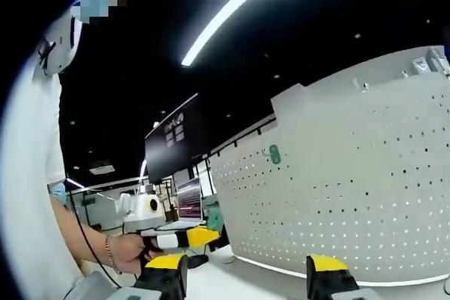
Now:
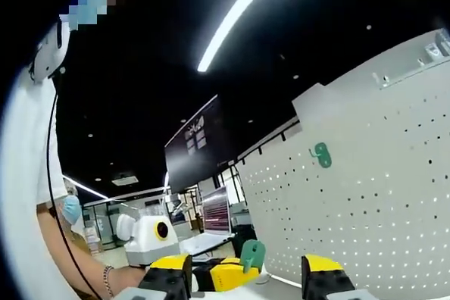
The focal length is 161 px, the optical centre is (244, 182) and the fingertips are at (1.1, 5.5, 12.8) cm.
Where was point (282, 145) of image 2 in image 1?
[256, 140]
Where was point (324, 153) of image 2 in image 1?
[276, 153]
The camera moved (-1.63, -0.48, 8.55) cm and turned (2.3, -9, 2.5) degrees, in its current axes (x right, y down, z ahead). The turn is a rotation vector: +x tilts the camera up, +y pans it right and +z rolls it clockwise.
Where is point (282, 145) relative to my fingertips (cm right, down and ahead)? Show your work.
Match in image 1: (256, 140)
Lens distortion: too large to triangulate
Depth by eye ≈ 33.3 cm
Right of the camera ≈ 8.3 cm
Down from the camera ≈ -7.8 cm
From the fingertips = (right, down, depth) - fingertips = (8.3, -7.8, 33.3) - (1.1, 5.5, 12.8) = (7.2, -13.3, 20.5) cm
Would the fingertips close on that exact spot? no
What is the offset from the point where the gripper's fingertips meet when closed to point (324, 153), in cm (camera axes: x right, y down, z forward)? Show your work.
Match in image 1: (276, 153)
Lens distortion: too large to triangulate
Depth by eye ≈ 25.2 cm
Right of the camera ≈ 14.0 cm
Down from the camera ≈ -5.0 cm
From the fingertips = (right, down, depth) - fingertips = (14.0, -5.0, 25.2) - (1.1, 5.5, 12.8) = (12.9, -10.5, 12.4) cm
Would the fingertips close on that exact spot? no
